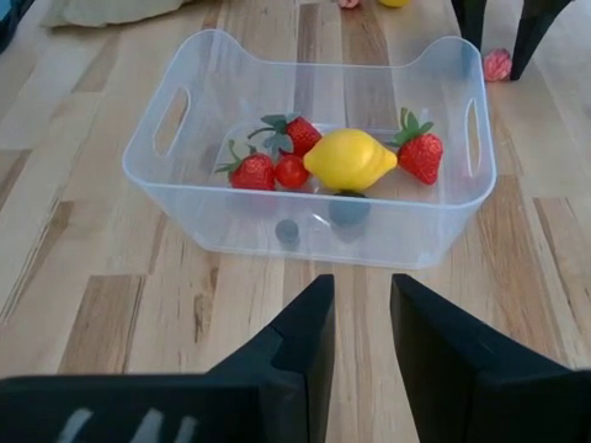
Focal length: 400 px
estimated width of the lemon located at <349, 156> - 5 centimeters
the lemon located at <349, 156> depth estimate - 27 centimeters
